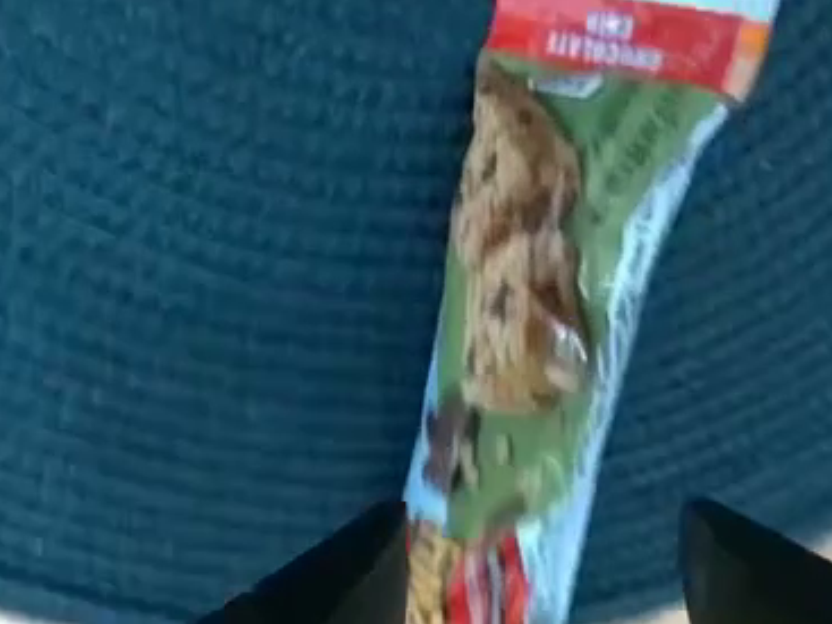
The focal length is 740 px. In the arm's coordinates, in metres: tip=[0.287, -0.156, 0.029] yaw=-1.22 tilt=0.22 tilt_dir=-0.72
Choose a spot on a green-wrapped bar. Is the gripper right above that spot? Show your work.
Green-wrapped bar: at (524, 334)
Where the gripper would land: (533, 511)
Gap right in the picture ~ -0.001 m
Gap up in the picture ~ 0.028 m
Picture right, in the arm's axes = (cos(yaw), sin(yaw)) = (cos(-1.22), sin(-1.22)) = (0.344, -0.939)
Picture up, in the arm's axes = (-sin(yaw), cos(yaw)) = (0.939, 0.344)
Move = gap right * picture right + gap up * picture up = -0.001 * (0.344, -0.939) + 0.028 * (0.939, 0.344) = (0.026, 0.011) m
Goal = tip + move = (0.287, -0.156) + (0.026, 0.011) = (0.313, -0.145) m
Length of the move = sqrt(0.026**2 + 0.011**2) = 0.028 m
Lined up (within 0.02 m)? 0.028 >= 0.02, so no
